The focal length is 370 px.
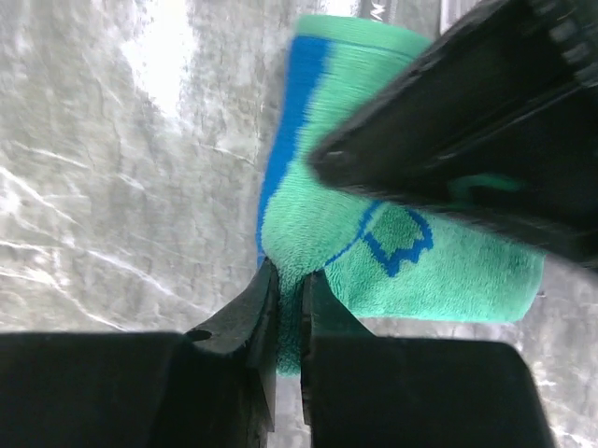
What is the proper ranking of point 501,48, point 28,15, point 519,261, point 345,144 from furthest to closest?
point 519,261 → point 28,15 → point 345,144 → point 501,48

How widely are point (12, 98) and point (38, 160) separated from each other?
25mm

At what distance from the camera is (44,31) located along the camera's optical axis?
0.464ft

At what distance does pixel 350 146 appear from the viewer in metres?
0.11

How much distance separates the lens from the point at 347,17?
14.6 centimetres

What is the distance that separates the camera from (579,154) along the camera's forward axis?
3.42 inches

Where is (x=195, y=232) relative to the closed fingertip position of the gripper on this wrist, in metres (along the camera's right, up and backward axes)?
(-0.045, 0.014, -0.017)

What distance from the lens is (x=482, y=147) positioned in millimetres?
96

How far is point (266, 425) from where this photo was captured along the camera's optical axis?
7.9 centimetres

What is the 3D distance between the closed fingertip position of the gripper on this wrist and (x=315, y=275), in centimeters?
2.7

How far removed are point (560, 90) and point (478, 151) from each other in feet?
0.07

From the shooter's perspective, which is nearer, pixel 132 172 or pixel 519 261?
pixel 132 172

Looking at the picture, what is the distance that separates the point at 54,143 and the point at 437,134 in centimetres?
14.9

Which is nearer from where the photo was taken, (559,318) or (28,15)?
(28,15)

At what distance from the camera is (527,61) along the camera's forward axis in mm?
83

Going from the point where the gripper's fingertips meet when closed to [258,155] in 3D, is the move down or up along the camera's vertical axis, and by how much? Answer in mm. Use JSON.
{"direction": "up", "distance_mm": 48}

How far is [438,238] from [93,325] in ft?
0.55

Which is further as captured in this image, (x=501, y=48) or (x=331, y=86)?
(x=331, y=86)

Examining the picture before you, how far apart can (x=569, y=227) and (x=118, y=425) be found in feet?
0.35

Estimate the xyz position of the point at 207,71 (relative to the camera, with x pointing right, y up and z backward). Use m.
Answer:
(-0.041, 0.063, -0.153)

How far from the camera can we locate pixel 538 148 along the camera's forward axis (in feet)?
0.30

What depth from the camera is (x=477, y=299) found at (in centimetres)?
18.8

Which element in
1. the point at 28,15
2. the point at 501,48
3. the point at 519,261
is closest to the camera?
the point at 501,48

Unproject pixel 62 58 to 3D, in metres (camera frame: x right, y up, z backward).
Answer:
(-0.097, 0.065, -0.144)

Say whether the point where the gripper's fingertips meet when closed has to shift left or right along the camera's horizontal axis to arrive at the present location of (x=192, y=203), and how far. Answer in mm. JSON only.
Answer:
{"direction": "left", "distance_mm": 45}

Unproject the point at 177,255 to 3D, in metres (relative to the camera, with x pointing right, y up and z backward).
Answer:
(-0.059, -0.015, -0.167)

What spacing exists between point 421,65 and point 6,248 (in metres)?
0.18
